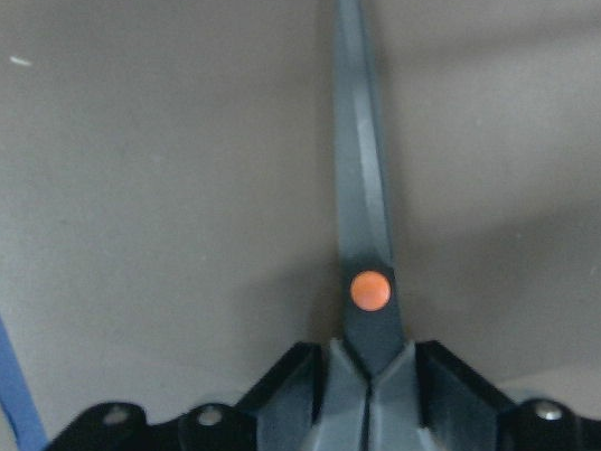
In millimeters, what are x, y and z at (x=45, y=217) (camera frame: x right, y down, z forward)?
(-69, -2, 144)

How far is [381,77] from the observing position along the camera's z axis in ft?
0.44

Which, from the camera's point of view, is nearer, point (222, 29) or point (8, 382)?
point (222, 29)

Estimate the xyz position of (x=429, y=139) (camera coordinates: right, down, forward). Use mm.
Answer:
(34, -23, 135)

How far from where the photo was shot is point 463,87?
133 millimetres

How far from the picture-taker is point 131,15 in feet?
0.44

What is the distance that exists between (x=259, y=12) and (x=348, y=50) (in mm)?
25

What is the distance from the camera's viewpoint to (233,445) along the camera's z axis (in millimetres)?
90

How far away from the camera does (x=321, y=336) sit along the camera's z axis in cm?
14.7

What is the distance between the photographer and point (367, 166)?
0.13m

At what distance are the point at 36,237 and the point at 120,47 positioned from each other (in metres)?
0.06

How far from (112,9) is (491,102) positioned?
101 mm

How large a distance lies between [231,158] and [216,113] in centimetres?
1.2

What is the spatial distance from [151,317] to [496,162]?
10.4cm

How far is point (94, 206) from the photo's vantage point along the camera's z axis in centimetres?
14.3

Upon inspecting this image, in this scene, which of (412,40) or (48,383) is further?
(48,383)

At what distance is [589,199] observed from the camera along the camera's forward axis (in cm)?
13.7

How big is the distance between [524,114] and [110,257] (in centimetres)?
11.8

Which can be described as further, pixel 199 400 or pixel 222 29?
pixel 199 400

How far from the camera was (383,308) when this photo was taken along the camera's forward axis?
0.13m

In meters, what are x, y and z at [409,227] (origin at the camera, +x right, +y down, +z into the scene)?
(0.030, 0.001, 0.140)
